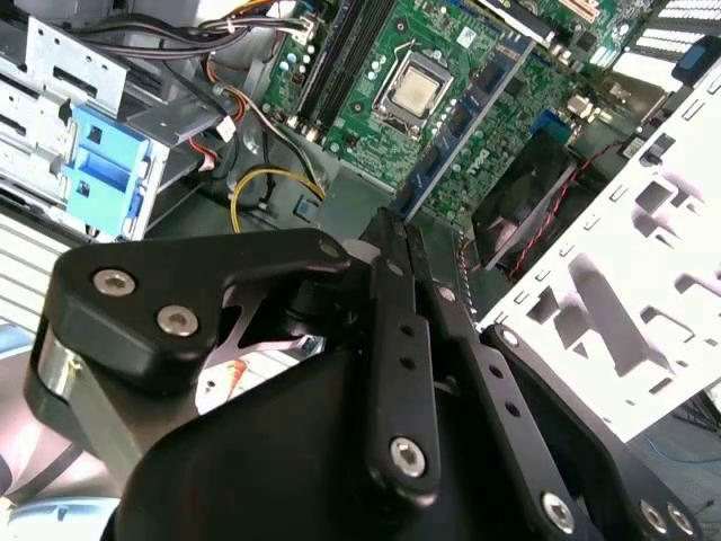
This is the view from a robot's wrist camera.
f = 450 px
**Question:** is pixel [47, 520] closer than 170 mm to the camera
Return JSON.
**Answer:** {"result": false}

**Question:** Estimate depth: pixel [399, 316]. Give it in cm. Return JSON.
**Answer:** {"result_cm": 9.8}

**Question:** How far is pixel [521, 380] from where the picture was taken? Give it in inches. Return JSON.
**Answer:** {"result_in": 4.3}

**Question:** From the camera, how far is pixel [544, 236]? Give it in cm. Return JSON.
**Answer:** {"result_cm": 29.3}

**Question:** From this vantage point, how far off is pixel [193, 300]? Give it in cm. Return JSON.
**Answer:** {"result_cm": 8.0}

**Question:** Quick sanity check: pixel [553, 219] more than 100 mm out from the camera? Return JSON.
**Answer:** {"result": true}

